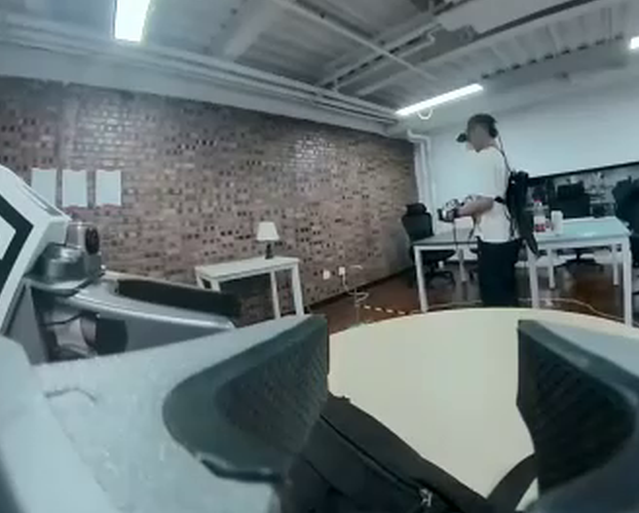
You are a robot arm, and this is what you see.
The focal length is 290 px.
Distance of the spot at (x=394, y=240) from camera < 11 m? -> yes
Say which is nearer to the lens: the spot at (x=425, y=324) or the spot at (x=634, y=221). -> the spot at (x=425, y=324)
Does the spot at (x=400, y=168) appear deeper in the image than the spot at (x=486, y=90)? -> yes
